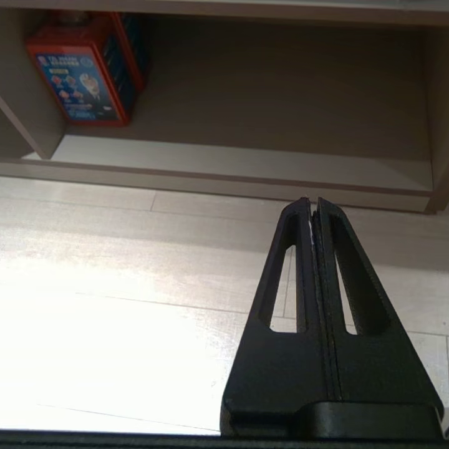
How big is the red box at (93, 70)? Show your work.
Actual size ≈ 16.0 cm
Opposite edges: (49, 88), (125, 58)
Size in the image = sqrt((125 - 49)^2 + (88 - 58)^2) = 82 px
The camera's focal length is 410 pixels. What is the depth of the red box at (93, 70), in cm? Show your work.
Depth = focal length * actual size / size in the image = 410 * 16.0 / 82 = 80.0 cm
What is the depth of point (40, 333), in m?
0.73
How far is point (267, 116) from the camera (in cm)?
87.4
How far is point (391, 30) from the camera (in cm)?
97.7
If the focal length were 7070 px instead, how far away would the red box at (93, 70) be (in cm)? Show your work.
Depth = focal length * actual size / size in the image = 7070 * 16.0 / 82 = 1379.5 cm
